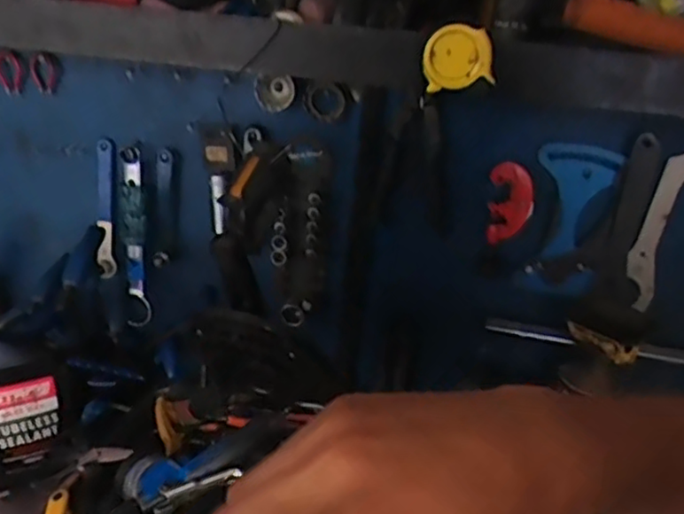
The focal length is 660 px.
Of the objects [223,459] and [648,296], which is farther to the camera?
[648,296]

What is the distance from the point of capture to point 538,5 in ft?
2.160

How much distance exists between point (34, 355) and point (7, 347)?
3.8cm

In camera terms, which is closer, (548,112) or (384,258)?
(548,112)

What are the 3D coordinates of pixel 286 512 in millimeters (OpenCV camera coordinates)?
(-18, 83, 214)

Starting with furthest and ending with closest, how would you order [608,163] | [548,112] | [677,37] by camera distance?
[608,163]
[548,112]
[677,37]

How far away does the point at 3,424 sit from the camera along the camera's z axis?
0.839 m

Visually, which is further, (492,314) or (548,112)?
(492,314)

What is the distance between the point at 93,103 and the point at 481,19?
20.22 inches

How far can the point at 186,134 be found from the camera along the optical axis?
85.8 centimetres

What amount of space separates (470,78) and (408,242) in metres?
0.341

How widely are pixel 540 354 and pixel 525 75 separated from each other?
374 mm

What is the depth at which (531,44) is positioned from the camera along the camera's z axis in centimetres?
63.8

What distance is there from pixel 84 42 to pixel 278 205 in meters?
0.238

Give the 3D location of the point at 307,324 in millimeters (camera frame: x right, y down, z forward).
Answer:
(-48, 95, 927)

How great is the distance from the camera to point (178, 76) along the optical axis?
32.67 inches

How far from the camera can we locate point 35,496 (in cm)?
77.9

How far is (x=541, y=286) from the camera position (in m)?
0.842

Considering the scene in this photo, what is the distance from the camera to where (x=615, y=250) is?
0.826 m

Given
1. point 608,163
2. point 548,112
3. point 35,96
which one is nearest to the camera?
point 548,112

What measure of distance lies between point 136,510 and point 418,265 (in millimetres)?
449

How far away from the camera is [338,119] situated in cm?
82.1

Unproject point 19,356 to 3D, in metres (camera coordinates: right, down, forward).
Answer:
(-0.410, 0.127, 0.838)
